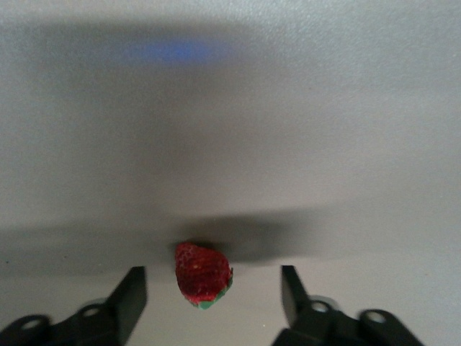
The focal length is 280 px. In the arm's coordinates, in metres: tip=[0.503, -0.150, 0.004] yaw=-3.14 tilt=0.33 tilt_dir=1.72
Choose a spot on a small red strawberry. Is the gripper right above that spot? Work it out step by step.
Small red strawberry: at (204, 272)
Spot straight below the gripper: (213, 275)
Error right in the picture ≈ -0.005 m
Error up in the picture ≈ 0.012 m
Picture right, in the arm's axes = (cos(yaw), sin(yaw)) = (cos(-3.14), sin(-3.14)) = (-1.000, -0.002)
Picture up, in the arm's axes = (-sin(yaw), cos(yaw)) = (0.002, -1.000)
Move = error right · picture right + error up · picture up = -0.005 · (-1.000, -0.002) + 0.012 · (0.002, -1.000) = (0.005, -0.012) m
New position = tip + move = (0.503, -0.150) + (0.005, -0.012) = (0.508, -0.162) m
Distance to move = √(0.005² + (-0.012)²) = 0.013 m
Lined up (within 0.02 m)? 0.013 < 0.02, so yes
